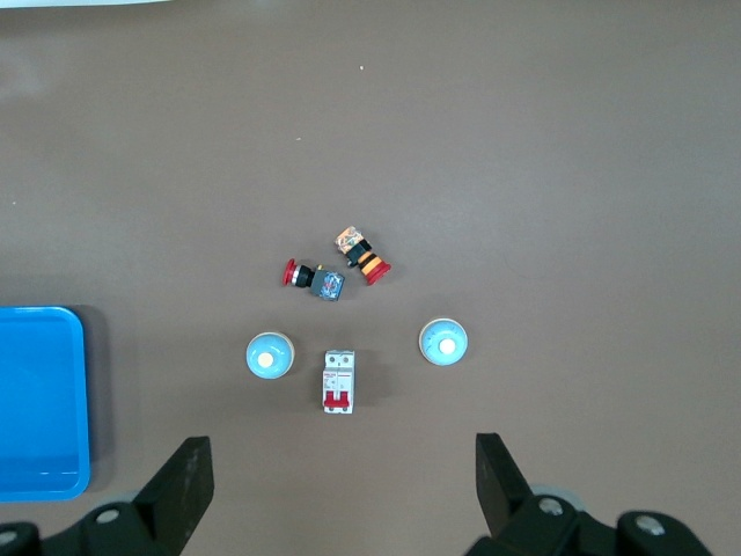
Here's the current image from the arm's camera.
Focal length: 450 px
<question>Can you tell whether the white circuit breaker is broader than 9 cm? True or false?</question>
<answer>False</answer>
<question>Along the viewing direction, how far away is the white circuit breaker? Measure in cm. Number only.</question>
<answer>55.3</answer>
